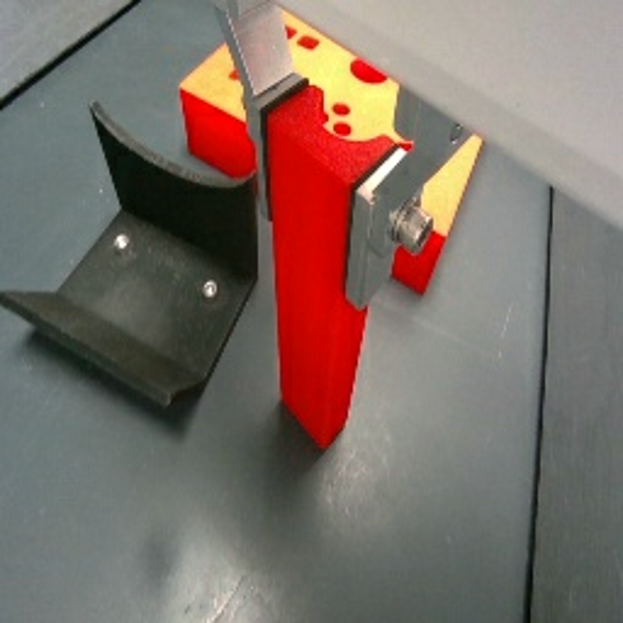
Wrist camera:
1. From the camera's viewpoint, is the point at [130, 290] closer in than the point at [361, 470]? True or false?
false
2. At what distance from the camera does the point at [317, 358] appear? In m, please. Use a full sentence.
In this image, the depth of the point at [317, 358] is roughly 0.190m.
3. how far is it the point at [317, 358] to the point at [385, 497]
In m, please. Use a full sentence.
distance from the point at [317, 358] to the point at [385, 497] is roughly 0.084m
